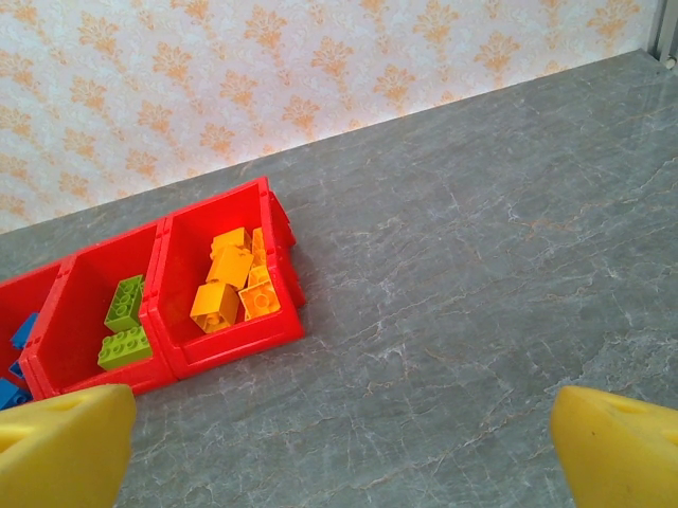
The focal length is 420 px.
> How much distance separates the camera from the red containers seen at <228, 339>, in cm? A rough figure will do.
It's about 36 centimeters away.
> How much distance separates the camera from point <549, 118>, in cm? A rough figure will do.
It's about 49 centimeters away.
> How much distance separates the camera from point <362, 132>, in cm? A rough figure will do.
It's about 60 centimeters away.
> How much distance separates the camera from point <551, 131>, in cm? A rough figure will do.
It's about 47 centimeters away.
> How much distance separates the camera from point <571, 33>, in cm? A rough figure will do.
It's about 54 centimeters away.
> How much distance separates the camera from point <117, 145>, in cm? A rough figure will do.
It's about 66 centimeters away.
